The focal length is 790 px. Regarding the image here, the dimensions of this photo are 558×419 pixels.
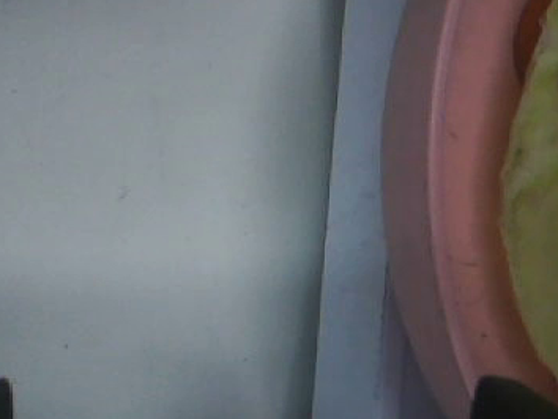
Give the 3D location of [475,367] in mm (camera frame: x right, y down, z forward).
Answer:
(47, 38, 189)

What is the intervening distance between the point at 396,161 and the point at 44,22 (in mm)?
95

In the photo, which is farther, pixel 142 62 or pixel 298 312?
pixel 298 312

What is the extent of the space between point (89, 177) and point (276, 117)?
6.0 centimetres

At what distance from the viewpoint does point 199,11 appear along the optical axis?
0.22 metres

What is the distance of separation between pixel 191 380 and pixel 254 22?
0.346 feet

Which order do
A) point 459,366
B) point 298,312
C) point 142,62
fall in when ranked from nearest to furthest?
point 459,366 < point 142,62 < point 298,312

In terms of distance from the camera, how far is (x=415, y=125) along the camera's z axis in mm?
180

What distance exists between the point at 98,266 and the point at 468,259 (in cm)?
9.7

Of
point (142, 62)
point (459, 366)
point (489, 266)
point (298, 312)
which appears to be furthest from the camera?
point (298, 312)

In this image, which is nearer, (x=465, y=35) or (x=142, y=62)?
(x=465, y=35)

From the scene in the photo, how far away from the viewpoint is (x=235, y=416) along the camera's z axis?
235 millimetres

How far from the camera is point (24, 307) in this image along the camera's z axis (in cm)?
20.2

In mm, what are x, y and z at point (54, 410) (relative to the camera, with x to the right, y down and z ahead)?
(-60, 54, 207)

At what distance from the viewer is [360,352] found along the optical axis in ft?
0.67

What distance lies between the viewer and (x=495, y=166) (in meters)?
0.19

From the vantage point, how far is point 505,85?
0.19 metres

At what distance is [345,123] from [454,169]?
3.9cm

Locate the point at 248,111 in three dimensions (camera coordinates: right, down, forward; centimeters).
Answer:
(-0.9, -2.9, 23.0)

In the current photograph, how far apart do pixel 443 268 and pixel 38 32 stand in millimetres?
115

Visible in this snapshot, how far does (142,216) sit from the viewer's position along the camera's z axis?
0.710 feet

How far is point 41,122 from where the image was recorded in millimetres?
201
